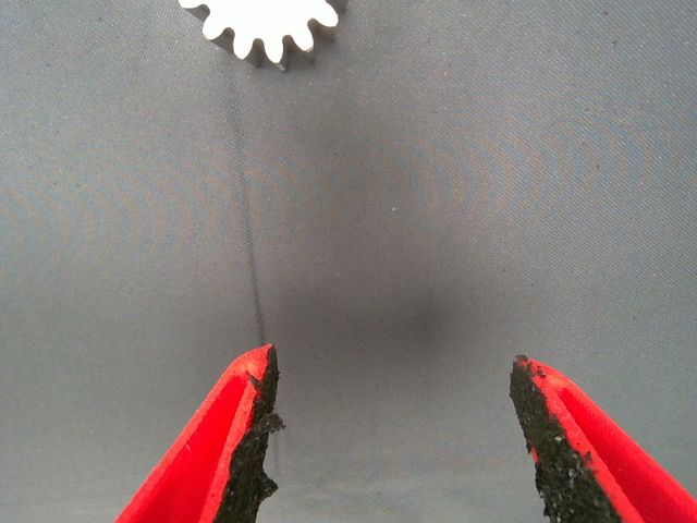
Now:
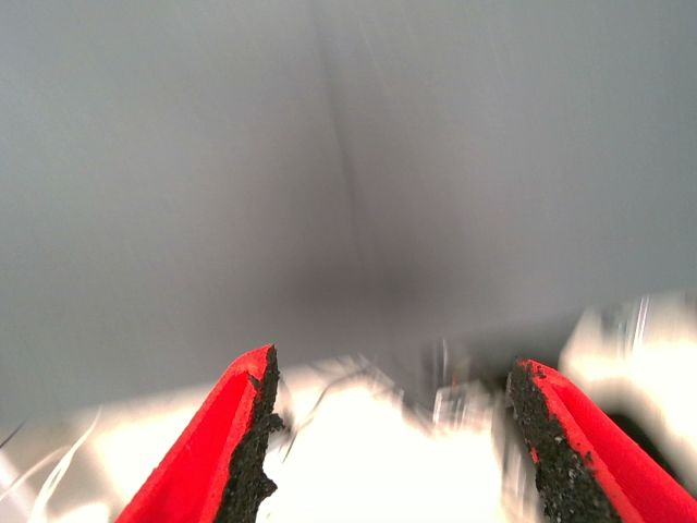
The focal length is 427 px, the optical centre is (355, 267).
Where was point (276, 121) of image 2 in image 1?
[199, 353]
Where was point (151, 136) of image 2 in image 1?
[71, 352]
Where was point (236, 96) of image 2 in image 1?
[162, 328]
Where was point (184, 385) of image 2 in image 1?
out of view
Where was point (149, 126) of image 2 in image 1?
[70, 344]
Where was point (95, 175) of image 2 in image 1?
[6, 379]
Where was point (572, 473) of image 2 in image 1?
on the gripper
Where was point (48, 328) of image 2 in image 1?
out of view
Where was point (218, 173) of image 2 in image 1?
[136, 390]
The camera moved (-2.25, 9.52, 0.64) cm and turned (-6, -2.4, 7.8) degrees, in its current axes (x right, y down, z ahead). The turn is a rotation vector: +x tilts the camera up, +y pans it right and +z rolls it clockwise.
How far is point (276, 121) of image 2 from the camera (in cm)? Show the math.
Same point in image 1: (199, 353)
Lens distortion: small
With the camera's turn undone = (199, 353) rotated by (6, 2.4, -7.8) degrees = (231, 325)
Disparity in y = 325 - 121 = 204 px
Pixels from centre = 325 - 267 = 58 px
Depth = (focal length * move down - pixels from centre * move ahead) / disparity = (427 * 9.52 - 58 * 0.64) / 204 = (4065.04 - 37.12) / 204 = 4027.92 / 204 = 19.7 cm
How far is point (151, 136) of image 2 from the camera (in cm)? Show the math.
Same point in image 1: (71, 352)
Lens distortion: small
With the camera's turn undone = (71, 352) rotated by (6, 2.4, -7.8) degrees = (112, 340)
Disparity in y = 340 - 136 = 204 px
Pixels from centre = 340 - 267 = 73 px
Depth = (focal length * move down - pixels from centre * move ahead) / disparity = (427 * 9.52 - 73 * 0.64) / 204 = (4065.04 - 46.72) / 204 = 4018.32 / 204 = 19.7 cm
